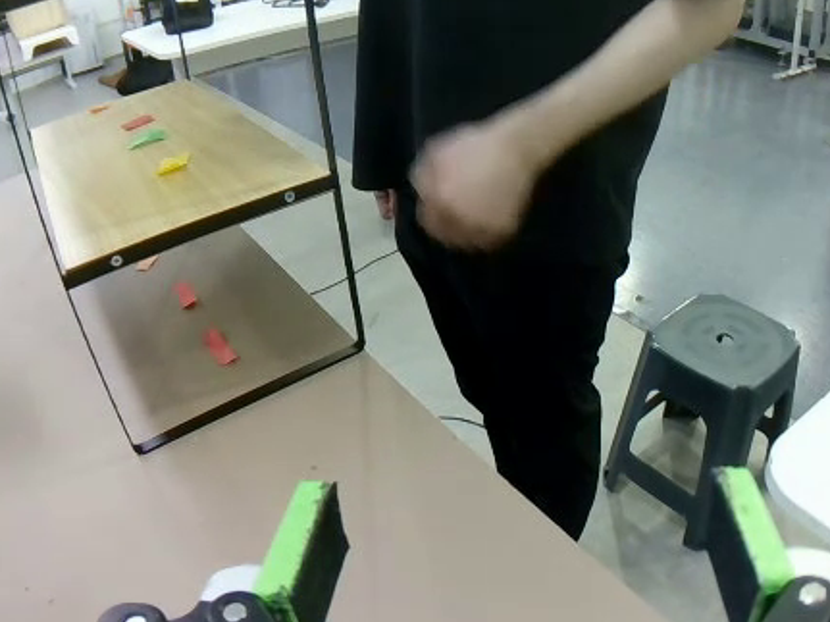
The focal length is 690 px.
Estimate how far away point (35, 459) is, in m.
0.467
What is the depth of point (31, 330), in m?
0.615
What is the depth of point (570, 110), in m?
0.556
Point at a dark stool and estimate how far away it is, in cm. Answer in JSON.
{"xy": [721, 361], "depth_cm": 121.9}
